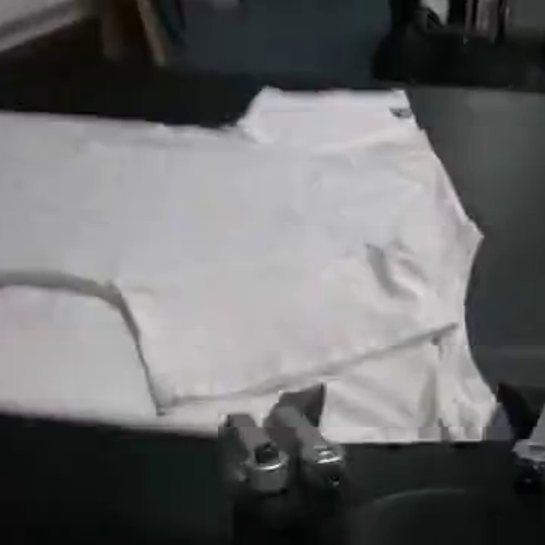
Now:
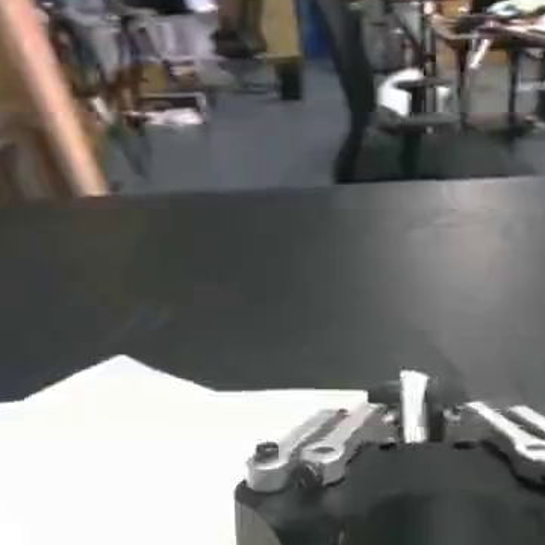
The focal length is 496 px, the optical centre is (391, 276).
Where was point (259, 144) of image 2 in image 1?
[295, 31]
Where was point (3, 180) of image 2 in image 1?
[90, 46]
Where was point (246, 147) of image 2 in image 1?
[281, 33]
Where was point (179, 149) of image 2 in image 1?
[216, 26]
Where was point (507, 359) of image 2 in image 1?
[475, 194]
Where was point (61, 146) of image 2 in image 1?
[144, 21]
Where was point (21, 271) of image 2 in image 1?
[179, 118]
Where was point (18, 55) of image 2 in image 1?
out of view
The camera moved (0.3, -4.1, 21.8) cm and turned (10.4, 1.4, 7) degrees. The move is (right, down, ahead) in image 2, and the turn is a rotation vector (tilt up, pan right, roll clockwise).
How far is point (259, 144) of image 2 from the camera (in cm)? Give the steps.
In image 1: (295, 31)
Lens distortion: small
Corrected for the turn = (295, 31) rotated by (-10.4, -1.4, -7) degrees = (267, 147)
Shift in x = 267 − 259 = 8 px, too small to triangulate
Depth by eye ≈ 368.4 cm
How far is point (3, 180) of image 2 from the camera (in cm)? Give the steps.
In image 1: (90, 46)
Lens distortion: too large to triangulate
Depth by eye ≈ 101.5 cm
